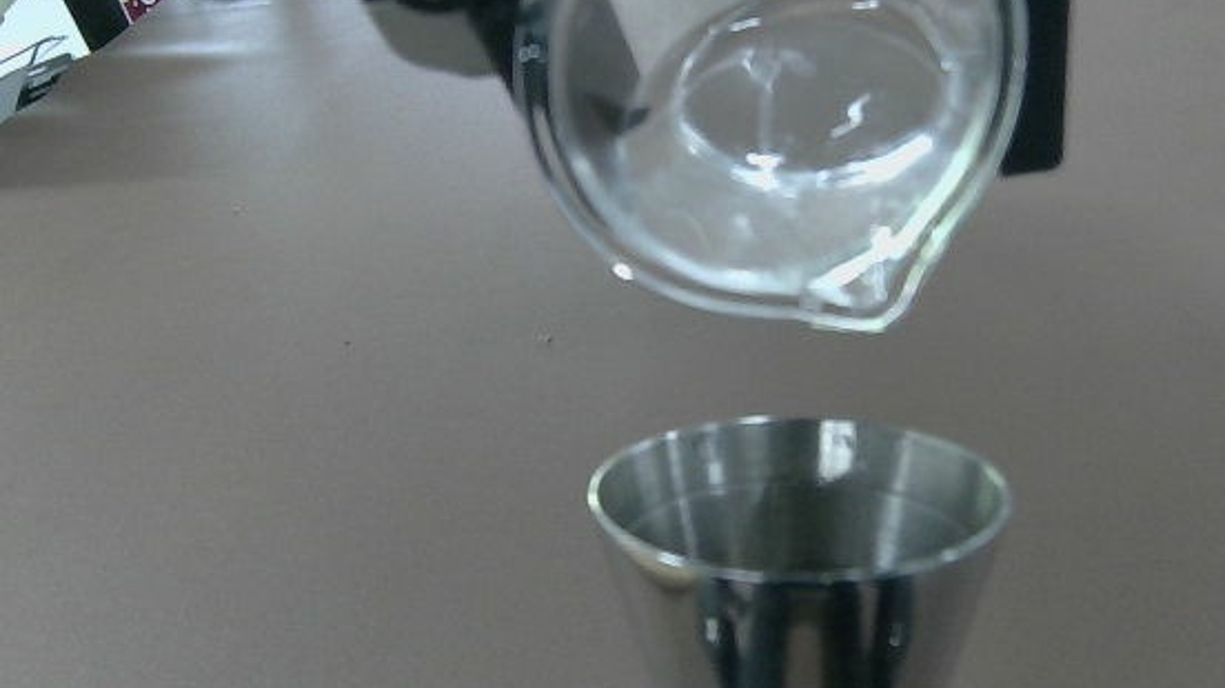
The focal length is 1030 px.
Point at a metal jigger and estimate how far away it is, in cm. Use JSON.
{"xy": [839, 520], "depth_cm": 14.6}
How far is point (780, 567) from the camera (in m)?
0.15
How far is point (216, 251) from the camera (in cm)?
54.8
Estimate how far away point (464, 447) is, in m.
0.40
